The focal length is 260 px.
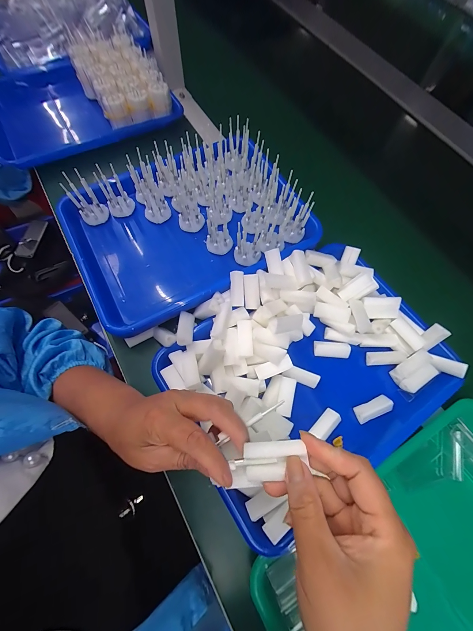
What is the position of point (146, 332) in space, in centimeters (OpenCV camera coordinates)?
(-12.0, 2.2, 34.3)

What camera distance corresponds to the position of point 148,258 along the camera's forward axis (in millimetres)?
396

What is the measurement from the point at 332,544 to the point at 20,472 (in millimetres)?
202

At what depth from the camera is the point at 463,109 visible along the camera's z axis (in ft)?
3.624

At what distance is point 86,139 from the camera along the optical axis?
17.67 inches

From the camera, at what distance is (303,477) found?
6.70 inches

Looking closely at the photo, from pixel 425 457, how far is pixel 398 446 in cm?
3.8

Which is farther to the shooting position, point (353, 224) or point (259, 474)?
point (353, 224)

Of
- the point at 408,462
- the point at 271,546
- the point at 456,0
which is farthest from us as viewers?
the point at 456,0

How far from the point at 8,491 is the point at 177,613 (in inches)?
6.54

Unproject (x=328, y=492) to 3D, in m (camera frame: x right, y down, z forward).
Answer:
(0.065, 0.126, 0.183)

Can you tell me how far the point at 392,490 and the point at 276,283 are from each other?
0.900 feet

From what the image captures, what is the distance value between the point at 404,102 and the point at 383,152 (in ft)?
0.659

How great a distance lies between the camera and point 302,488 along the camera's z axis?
166 mm

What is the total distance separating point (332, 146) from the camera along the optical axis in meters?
1.248

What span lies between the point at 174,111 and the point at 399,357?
0.567 meters

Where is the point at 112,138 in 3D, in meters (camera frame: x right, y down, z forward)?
(-0.221, -0.315, 0.459)

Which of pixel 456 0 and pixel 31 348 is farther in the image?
pixel 456 0

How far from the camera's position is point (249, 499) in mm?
273

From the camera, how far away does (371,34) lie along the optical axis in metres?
1.012

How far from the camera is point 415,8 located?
0.880m

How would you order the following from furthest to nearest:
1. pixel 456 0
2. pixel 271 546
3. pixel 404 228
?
pixel 404 228 > pixel 456 0 > pixel 271 546

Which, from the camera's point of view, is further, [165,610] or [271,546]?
[271,546]
